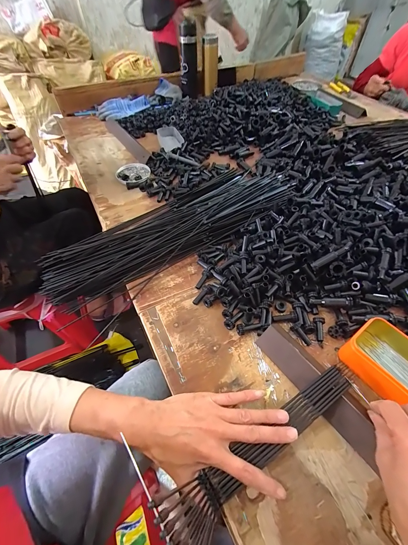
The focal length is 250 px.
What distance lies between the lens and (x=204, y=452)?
11.08 inches

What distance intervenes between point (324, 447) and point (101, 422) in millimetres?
276

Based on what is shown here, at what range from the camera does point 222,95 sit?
2.942 feet

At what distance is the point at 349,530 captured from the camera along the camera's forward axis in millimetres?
262

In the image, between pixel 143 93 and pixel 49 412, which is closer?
pixel 49 412

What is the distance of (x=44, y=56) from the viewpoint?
5.221ft

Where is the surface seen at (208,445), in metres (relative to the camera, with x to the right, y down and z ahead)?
(0.005, 0.200, 0.284)

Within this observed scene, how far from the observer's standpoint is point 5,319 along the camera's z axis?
0.781 metres

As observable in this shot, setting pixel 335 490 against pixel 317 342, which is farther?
pixel 317 342

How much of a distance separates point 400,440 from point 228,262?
319 millimetres

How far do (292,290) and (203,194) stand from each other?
323 mm

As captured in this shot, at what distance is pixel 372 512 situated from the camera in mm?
269

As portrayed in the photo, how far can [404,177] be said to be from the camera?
59.3 cm

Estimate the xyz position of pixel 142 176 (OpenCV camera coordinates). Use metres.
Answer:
(-0.165, -0.255, 0.657)

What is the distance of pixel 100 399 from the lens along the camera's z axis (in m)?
0.317

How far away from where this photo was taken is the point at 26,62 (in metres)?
1.545

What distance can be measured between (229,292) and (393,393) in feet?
0.855

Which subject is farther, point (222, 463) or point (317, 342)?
point (317, 342)

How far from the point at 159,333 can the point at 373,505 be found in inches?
12.99

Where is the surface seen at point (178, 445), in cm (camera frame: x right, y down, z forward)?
(-3.0, 20.2, 28.7)

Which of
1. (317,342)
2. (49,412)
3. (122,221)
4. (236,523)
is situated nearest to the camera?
(236,523)

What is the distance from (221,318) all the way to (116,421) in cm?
20.4

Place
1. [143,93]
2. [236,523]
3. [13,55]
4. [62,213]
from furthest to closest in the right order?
[13,55] → [143,93] → [62,213] → [236,523]
